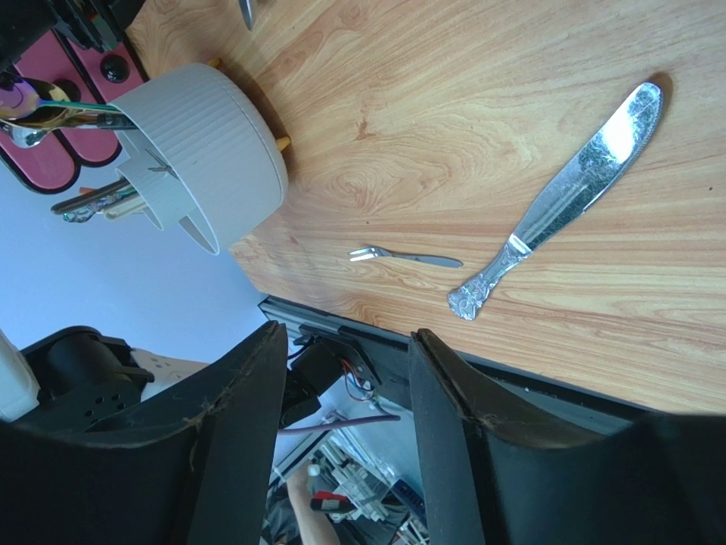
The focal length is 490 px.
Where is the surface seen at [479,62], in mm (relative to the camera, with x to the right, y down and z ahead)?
(51, -93, 216)

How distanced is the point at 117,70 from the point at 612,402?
57.4 cm

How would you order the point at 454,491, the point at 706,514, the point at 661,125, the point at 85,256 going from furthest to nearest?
the point at 85,256, the point at 661,125, the point at 454,491, the point at 706,514

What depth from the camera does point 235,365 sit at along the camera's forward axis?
0.103m

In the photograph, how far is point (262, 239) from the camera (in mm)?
662

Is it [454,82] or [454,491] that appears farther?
[454,82]

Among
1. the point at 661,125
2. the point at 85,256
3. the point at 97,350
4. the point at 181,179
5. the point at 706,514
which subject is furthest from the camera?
the point at 85,256

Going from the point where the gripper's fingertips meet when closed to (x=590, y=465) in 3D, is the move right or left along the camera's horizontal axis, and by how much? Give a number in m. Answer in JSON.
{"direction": "right", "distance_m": 0.025}

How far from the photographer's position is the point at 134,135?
15.59 inches

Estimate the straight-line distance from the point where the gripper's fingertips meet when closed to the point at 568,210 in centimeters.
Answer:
13.4

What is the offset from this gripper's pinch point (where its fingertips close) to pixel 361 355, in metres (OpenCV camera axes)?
(0.003, 0.088, 0.470)

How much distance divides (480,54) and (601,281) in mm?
125

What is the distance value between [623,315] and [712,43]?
0.138 m

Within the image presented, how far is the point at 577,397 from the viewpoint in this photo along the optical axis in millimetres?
339

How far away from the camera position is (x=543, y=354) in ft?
1.075

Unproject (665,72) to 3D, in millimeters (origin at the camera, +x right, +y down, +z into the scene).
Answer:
(101, -67, 164)

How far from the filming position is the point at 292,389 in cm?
64.7

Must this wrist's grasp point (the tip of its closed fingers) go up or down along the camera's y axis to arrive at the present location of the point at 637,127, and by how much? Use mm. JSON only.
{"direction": "up", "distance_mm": 69}

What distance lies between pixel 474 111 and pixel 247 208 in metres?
0.218

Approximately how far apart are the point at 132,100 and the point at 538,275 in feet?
1.017

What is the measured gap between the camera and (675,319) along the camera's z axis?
0.745ft

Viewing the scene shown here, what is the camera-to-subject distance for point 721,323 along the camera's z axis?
211 mm

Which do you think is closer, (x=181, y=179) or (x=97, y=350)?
(x=181, y=179)

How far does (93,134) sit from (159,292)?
1.207ft

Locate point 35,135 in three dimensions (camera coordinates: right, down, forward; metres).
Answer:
(-0.275, -0.115, 0.397)

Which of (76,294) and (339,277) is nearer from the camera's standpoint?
(339,277)

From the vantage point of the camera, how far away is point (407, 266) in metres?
0.394
